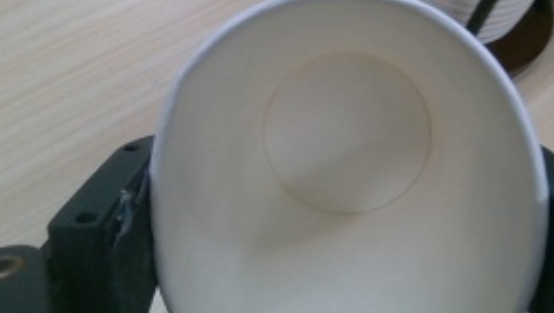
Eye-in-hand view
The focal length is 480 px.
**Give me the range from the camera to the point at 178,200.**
The camera sees the point at 178,200 at a depth of 0.09 meters.

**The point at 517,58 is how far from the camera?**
The estimated depth of the point at 517,58 from the camera is 0.22 meters.

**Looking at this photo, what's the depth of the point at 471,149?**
The point at 471,149 is at a depth of 0.09 meters.

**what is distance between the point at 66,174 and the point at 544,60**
The distance from the point at 66,174 to the point at 544,60 is 0.23 meters.

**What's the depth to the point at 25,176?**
The distance from the camera to the point at 25,176 is 0.20 meters.

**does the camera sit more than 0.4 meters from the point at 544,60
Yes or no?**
No

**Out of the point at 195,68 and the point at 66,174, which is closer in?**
Of the point at 195,68 and the point at 66,174, the lower depth value goes to the point at 195,68.

